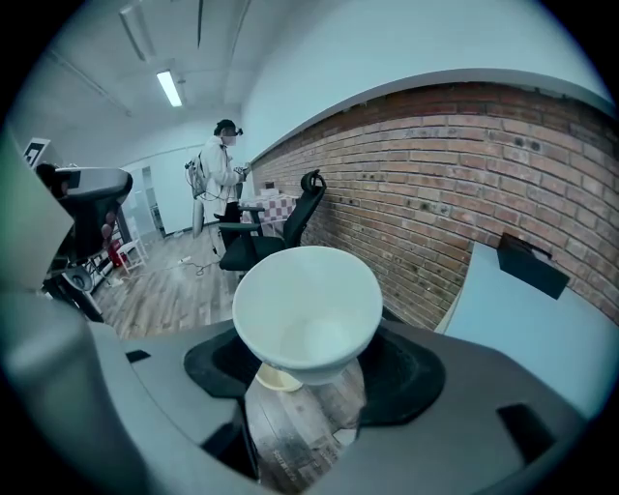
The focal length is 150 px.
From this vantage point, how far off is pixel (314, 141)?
45.5 inches
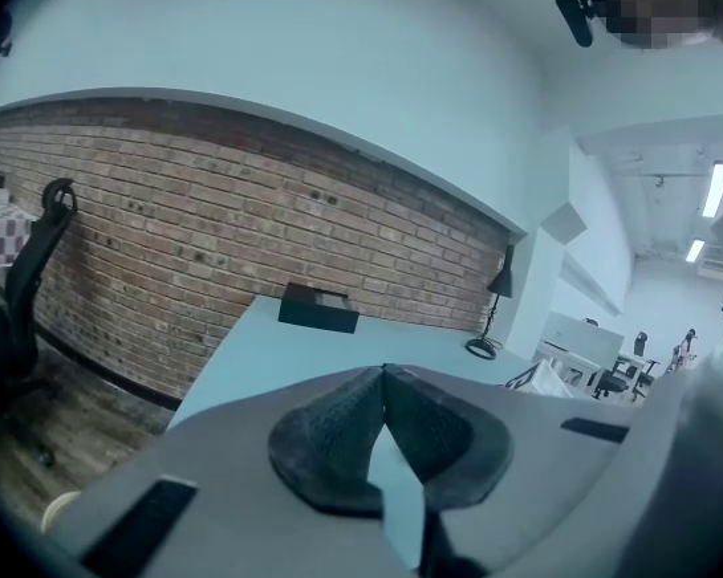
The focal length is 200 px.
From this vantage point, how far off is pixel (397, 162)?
27.2 inches
